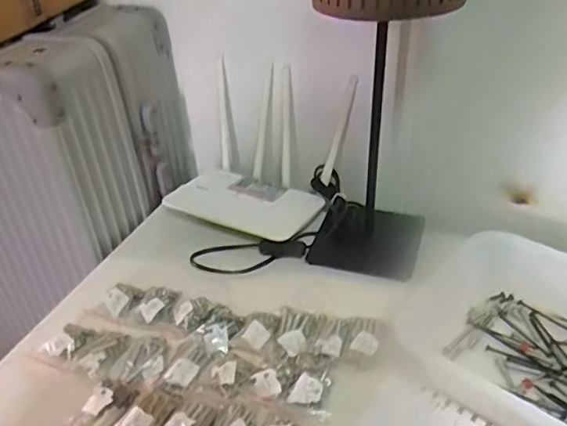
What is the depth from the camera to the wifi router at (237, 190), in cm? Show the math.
Edges: (286, 65), (243, 233)
Physical size across the line of sight ≈ 23.0 cm
Apparent size = √((286 − 243)² + (233 − 65)²) = 173 px
Focal length ≈ 540 px
Depth = focal length × physical size ÷ apparent size = 540 × 23.0 ÷ 173 = 71.8 cm
